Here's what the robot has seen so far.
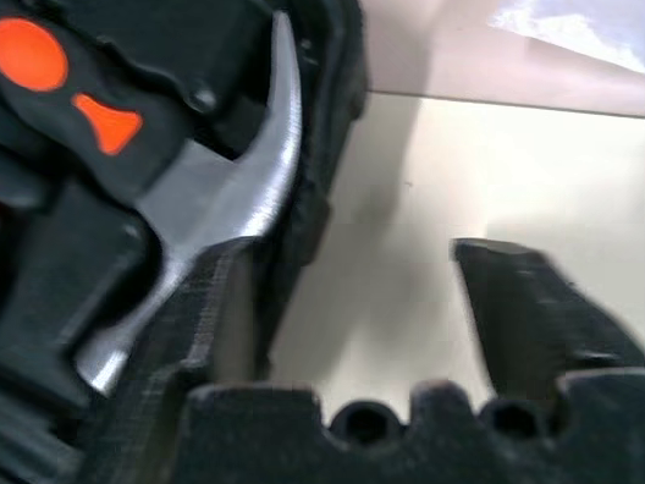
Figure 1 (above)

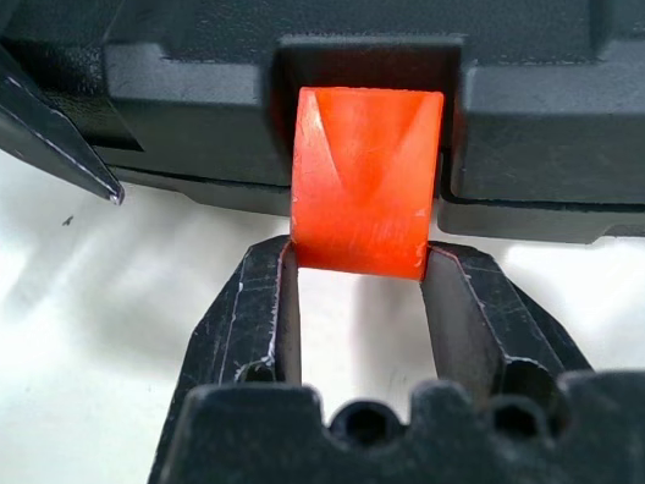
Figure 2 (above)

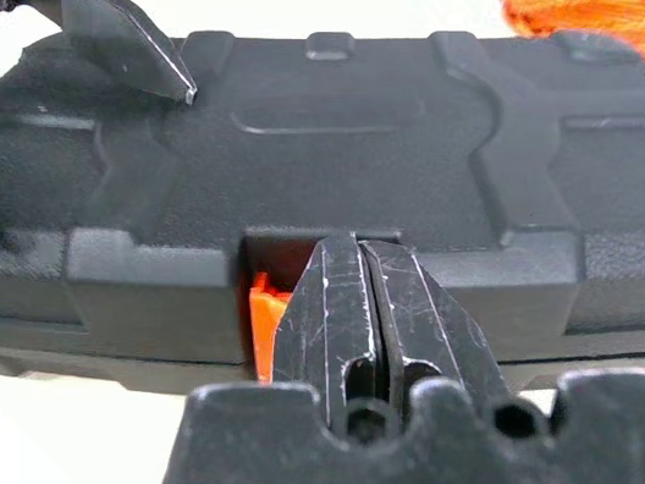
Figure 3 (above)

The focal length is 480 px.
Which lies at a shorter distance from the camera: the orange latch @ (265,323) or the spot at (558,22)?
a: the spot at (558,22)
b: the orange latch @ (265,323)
b
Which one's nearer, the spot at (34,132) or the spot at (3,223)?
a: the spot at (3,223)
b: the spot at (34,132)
a
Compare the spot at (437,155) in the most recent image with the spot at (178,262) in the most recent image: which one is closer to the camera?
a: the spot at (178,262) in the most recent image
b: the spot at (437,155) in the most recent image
a
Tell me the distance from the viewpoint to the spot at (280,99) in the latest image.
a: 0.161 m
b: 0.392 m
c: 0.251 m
a
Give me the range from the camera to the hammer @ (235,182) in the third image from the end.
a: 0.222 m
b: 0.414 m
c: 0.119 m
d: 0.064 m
c
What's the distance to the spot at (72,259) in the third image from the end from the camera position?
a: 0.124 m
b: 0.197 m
a
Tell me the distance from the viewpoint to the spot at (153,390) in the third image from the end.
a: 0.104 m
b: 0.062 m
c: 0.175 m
b
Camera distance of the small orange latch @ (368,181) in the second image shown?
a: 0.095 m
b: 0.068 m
a
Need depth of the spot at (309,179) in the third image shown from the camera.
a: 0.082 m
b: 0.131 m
b
